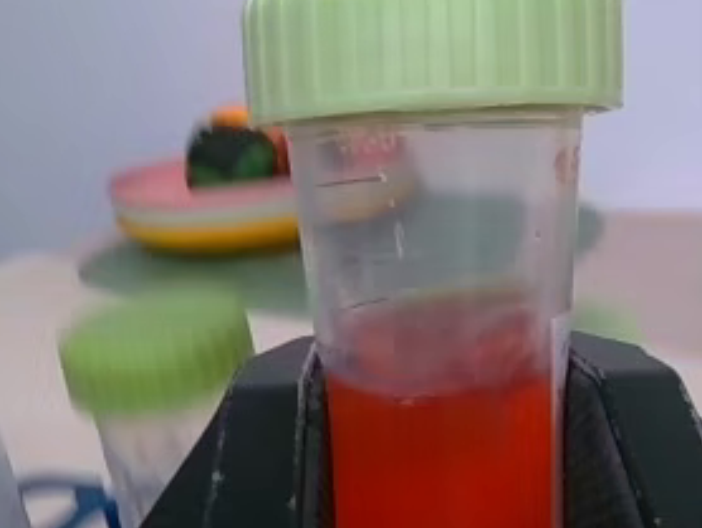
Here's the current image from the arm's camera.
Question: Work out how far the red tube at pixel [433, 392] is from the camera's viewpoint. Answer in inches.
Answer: 3.3 in

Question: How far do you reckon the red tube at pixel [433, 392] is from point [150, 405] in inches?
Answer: 3.4 in

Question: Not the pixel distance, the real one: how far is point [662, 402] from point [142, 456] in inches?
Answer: 4.1 in

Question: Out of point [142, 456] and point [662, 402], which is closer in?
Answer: point [662, 402]

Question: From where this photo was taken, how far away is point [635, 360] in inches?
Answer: 3.5 in

